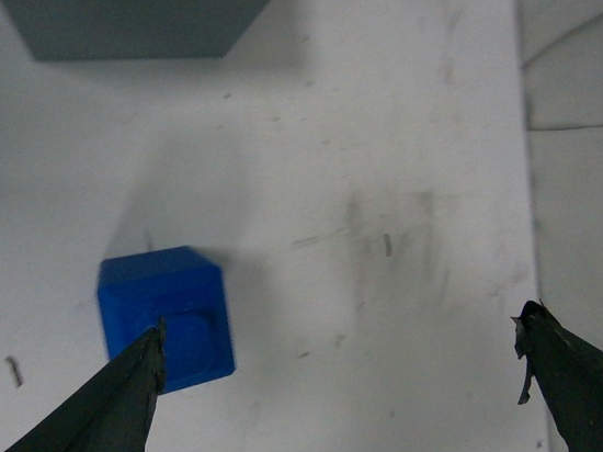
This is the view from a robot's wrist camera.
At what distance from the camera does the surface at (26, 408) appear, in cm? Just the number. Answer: 19.7
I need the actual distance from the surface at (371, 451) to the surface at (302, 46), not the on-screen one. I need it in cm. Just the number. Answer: 25.4
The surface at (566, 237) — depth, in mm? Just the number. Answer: 287
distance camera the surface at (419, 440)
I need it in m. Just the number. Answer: 0.298
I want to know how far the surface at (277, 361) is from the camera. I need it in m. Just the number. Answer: 0.251
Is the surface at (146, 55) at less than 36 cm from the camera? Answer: Yes.
